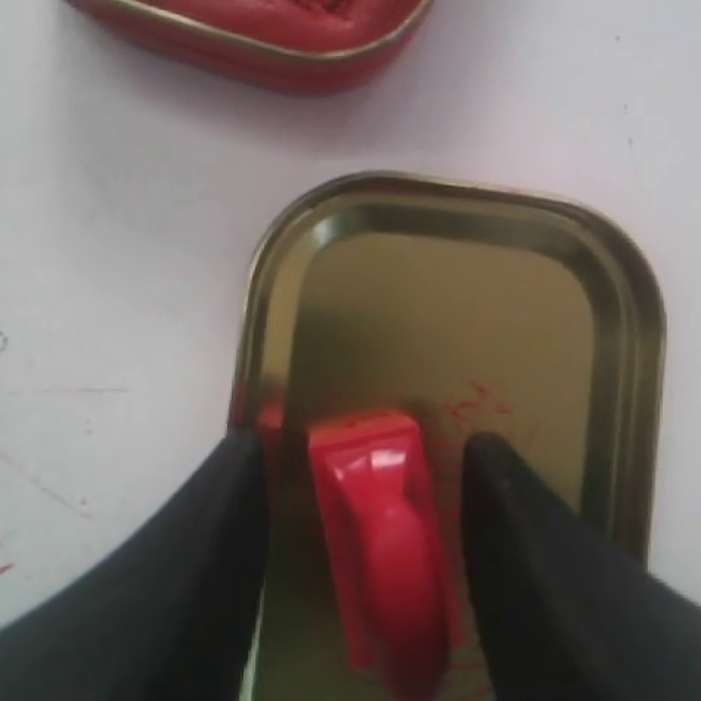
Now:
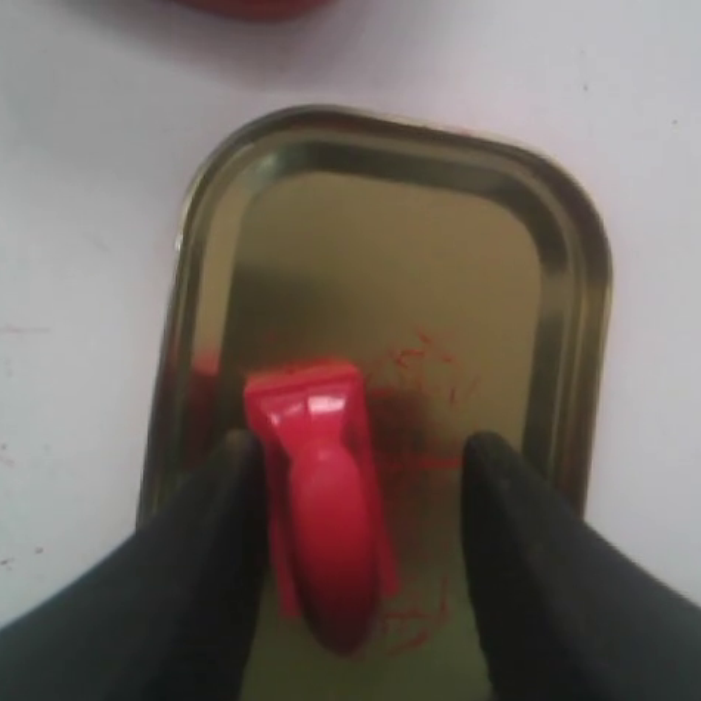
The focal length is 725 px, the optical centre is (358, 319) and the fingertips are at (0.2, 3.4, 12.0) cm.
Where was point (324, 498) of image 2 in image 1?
[389, 555]
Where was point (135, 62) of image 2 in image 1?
[200, 141]
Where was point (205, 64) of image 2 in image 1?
[266, 138]
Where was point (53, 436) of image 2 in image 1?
[129, 490]
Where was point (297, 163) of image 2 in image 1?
[354, 225]
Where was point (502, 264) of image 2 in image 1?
[555, 314]
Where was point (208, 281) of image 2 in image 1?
[273, 340]
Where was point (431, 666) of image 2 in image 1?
out of view
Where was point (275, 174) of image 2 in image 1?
[334, 236]
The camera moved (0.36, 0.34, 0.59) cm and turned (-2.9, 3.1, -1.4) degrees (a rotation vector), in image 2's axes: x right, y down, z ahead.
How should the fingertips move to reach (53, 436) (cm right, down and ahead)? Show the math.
Match in image 1: (129, 490)
Lens distortion: small
Corrected for the turn = (129, 490) rotated by (2.9, -3.1, 1.4) degrees = (84, 448)
Parallax in x = 84 - 53 = 31 px
Pixels from centre = 84 - 358 = -274 px
Depth = (focal length * move right - pixels from centre * move ahead) / parallax = (725 * 0.36 - (-274) * 0.59) / 31 = (261 - (-161.66)) / 31 = 422.66 / 31 = 13.6 cm
Right of the camera = (x - centre x) * depth / focal length = (53 - 358) * 13.6 / 725 = -5.7 cm
Down from the camera = (y - centre y) * depth / focal length = (436 - 319) * 13.6 / 725 = 2.2 cm
Offset = (right, down, depth) - fingertips = (-5.7, 2.2, 13.6) - (0.2, 3.4, 12.0) = (-5.9, -1.2, 1.6) cm
Is that point where the fingertips would close? no
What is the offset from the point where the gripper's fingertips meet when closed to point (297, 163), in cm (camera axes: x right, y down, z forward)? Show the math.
Match in image 1: (354, 225)
Lens distortion: small
Corrected for the turn = (354, 225) rotated by (2.9, -3.1, 1.4) degrees = (317, 187)
Parallax in y = 187 - 163 = 24 px
Pixels from centre = 187 - 319 = -132 px
Depth = (focal length * move down - pixels from centre * move ahead) / parallax = (725 * 0.34 - (-132) * 0.59) / 24 = (246.5 - (-77.88)) / 24 = 324.38 / 24 = 13.5 cm
Right of the camera = (x - centre x) * depth / focal length = (297 - 358) * 13.5 / 725 = -1.1 cm
Down from the camera = (y - centre y) * depth / focal length = (163 - 319) * 13.5 / 725 = -2.9 cm
Offset = (right, down, depth) - fingertips = (-1.1, -2.9, 13.5) - (0.2, 3.4, 12.0) = (-1.3, -6.3, 1.5) cm
Is that point where the fingertips would close? no
